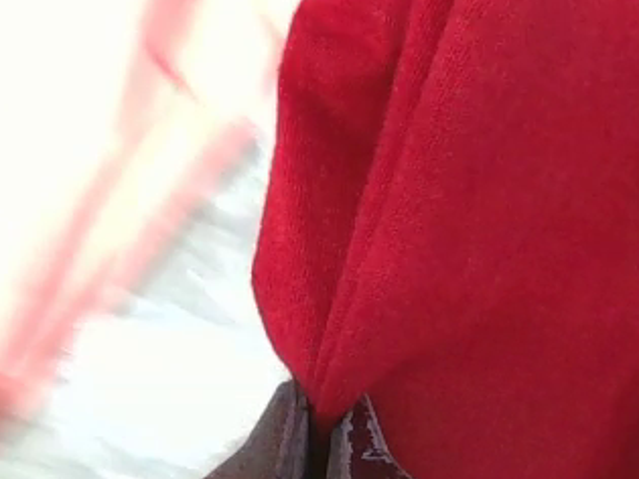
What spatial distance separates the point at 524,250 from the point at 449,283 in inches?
0.86

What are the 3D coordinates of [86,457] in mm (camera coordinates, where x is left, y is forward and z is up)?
(72, 246, -68)

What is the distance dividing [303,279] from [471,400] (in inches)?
2.07

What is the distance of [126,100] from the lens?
0.213 metres

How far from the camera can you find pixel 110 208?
8.72 inches

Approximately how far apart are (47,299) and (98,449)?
5.3cm

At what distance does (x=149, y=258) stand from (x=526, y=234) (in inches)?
4.54

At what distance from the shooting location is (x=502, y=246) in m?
0.161

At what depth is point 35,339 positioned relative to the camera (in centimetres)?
22.7

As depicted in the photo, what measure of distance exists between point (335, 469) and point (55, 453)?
6.87 inches

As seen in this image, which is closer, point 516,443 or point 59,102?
point 516,443

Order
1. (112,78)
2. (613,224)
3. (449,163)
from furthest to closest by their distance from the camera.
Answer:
(112,78) > (613,224) > (449,163)

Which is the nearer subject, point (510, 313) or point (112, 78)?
point (510, 313)

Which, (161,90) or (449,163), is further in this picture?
(161,90)

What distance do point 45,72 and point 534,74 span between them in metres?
0.125

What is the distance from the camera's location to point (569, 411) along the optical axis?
182 millimetres

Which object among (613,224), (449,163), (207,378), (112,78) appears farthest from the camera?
(207,378)

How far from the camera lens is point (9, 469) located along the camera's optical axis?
251 millimetres

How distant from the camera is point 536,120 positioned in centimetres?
15.9

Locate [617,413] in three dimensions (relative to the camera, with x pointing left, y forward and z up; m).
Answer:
(-0.074, 0.189, -0.043)

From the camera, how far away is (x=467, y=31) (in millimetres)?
146

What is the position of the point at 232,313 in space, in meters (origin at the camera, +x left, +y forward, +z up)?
(0.025, 0.232, -0.022)

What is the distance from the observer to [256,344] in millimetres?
232
